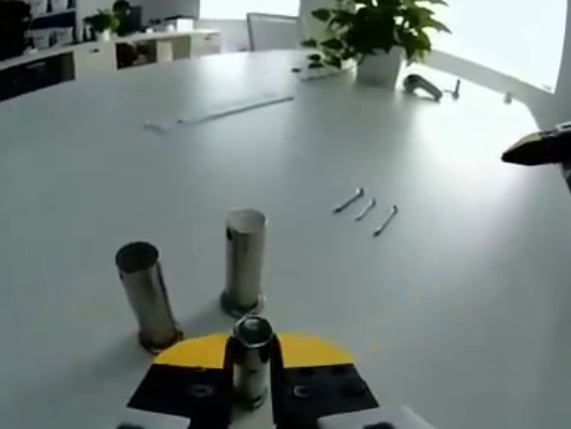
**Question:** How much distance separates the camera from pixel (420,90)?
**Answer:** About 878 mm from the camera.

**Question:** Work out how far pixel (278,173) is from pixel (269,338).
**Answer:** Approximately 237 mm.

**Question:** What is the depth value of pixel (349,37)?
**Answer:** Roughly 760 mm from the viewpoint.

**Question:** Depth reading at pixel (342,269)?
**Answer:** The camera is 221 mm from pixel (342,269).

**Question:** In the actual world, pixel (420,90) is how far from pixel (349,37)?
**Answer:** It comes to 293 mm.

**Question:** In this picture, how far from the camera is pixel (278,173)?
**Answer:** The depth is 327 mm.

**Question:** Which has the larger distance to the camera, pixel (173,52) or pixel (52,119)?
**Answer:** Pixel (173,52) is farther.

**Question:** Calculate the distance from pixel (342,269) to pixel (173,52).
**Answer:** Approximately 3502 mm.

